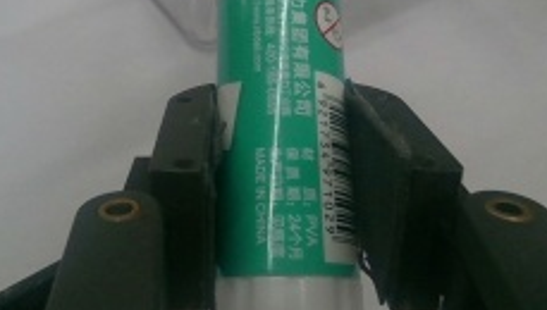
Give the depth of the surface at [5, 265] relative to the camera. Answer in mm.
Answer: From the lens, the surface at [5, 265] is about 137 mm away.
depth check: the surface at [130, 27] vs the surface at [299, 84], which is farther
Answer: Of the surface at [130, 27] and the surface at [299, 84], the one sitting further away is the surface at [130, 27].
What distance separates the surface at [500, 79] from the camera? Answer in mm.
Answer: The range from the camera to the surface at [500, 79] is 206 mm.
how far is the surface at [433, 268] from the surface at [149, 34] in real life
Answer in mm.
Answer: A string stretched from the surface at [149, 34] to the surface at [433, 268] would measure 153 mm.
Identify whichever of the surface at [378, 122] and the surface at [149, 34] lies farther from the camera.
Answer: Comparing how far the surface at [378, 122] and the surface at [149, 34] are from the camera, the farther is the surface at [149, 34].
